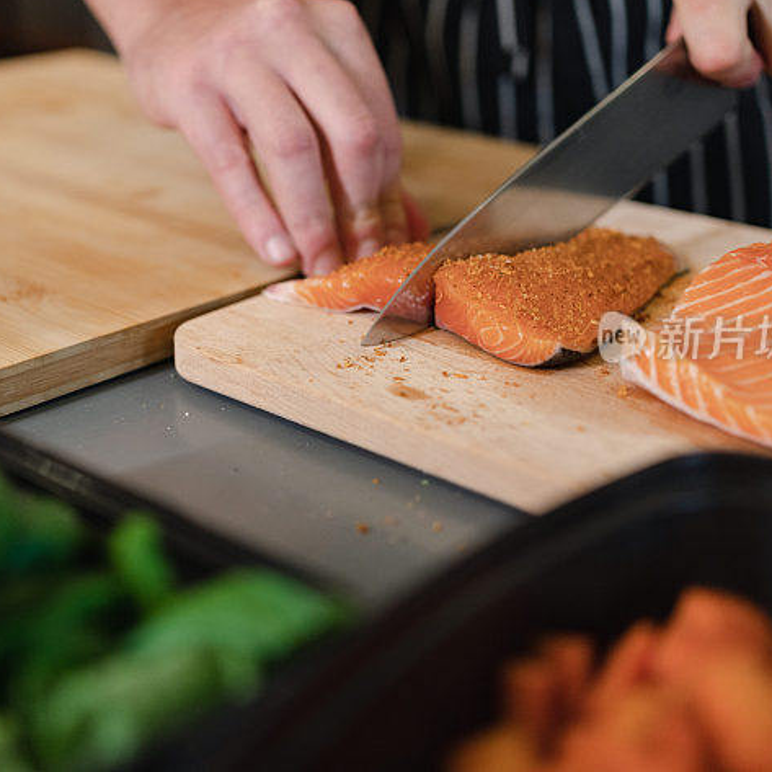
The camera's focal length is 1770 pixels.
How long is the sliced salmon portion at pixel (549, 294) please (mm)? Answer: about 108 mm
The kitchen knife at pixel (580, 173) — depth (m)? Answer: about 0.837 m
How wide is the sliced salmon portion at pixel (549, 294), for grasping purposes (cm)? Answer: about 5.1 cm
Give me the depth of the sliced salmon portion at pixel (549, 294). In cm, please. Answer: about 77.3 cm
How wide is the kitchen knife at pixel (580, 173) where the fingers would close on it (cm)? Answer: about 4.0 cm
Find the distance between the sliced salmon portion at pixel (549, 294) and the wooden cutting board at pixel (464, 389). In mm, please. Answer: about 69 mm
